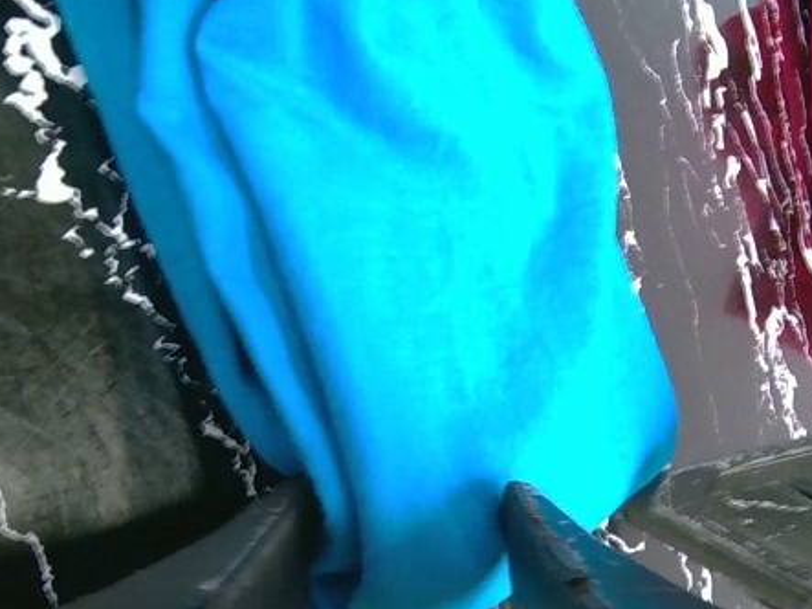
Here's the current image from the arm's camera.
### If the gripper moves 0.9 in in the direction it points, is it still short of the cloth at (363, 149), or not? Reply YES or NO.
YES

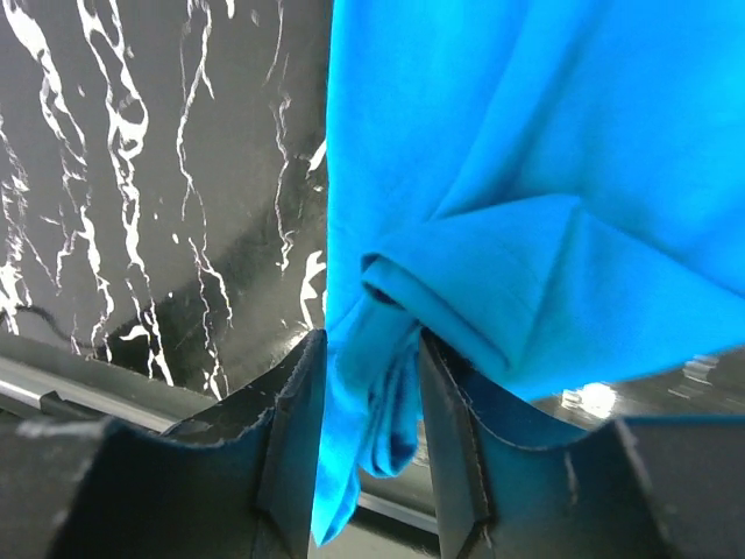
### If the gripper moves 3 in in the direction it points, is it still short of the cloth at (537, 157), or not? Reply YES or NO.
NO

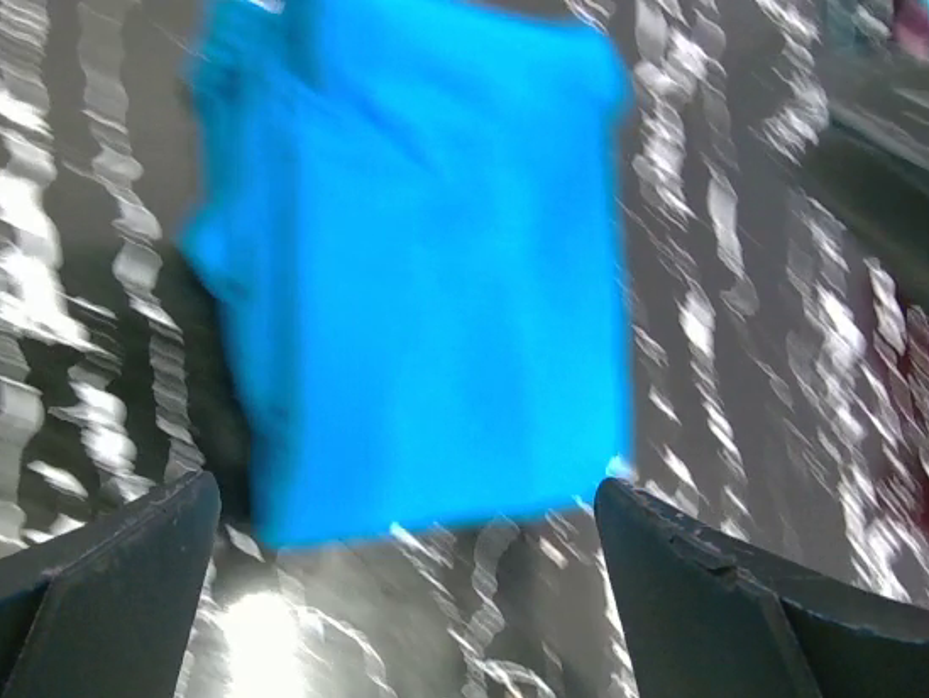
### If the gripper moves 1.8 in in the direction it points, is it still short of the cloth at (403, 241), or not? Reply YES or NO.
YES

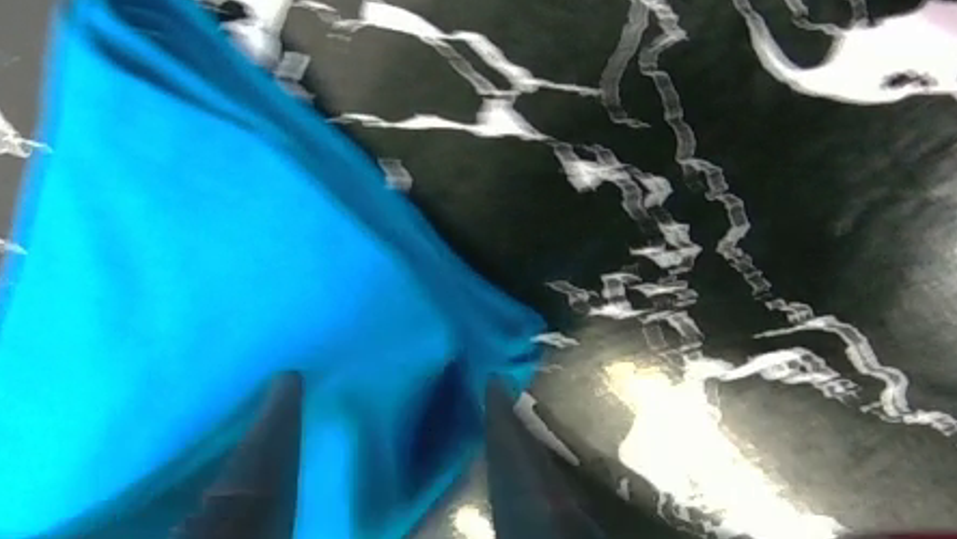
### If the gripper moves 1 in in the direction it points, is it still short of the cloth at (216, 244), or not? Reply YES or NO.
YES

